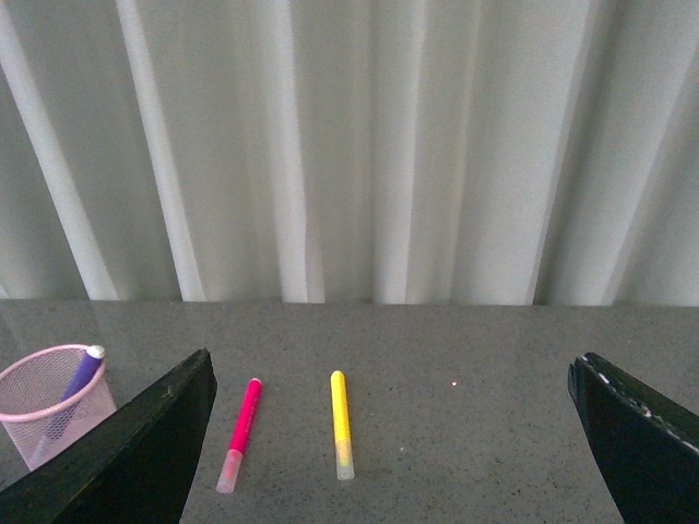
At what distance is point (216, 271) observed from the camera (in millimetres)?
644

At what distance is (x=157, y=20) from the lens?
1.519 feet

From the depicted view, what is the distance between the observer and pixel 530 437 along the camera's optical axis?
1.420ft

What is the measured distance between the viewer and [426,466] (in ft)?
1.33

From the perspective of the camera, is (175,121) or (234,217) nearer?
(175,121)

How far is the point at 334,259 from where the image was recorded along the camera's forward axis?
65.0cm

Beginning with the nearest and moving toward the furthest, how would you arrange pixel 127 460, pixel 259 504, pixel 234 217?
1. pixel 127 460
2. pixel 259 504
3. pixel 234 217

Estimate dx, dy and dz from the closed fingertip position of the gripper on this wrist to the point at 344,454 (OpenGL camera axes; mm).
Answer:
(-13, -156, -312)

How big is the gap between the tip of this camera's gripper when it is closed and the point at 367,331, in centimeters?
49.7

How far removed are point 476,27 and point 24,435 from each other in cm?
59.2

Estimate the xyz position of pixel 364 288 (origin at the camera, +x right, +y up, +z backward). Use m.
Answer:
(0.023, -0.034, -0.688)

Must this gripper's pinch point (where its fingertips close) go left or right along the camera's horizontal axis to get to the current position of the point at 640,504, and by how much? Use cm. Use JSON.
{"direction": "right", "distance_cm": 4.5}

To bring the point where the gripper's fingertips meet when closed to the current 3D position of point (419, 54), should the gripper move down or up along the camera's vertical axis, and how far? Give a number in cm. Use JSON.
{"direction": "up", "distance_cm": 26.0}

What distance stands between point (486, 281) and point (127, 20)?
1.842 ft

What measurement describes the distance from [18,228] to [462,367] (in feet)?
2.15

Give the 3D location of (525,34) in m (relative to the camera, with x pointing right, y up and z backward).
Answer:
(0.197, 0.261, -0.482)

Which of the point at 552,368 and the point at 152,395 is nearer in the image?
the point at 152,395

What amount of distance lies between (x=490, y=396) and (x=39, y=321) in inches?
24.40

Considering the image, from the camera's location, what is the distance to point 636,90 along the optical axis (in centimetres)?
49.6

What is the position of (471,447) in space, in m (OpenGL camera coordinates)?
(0.119, -0.176, -0.423)

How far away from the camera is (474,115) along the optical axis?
1.791 feet

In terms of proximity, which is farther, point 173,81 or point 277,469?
point 173,81

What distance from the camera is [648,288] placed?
2.173 ft

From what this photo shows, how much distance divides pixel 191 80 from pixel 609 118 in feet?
1.66

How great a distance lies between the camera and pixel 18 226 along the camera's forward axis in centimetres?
62.9

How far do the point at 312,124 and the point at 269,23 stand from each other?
0.12 meters

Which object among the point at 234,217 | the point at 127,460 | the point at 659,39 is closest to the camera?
the point at 127,460
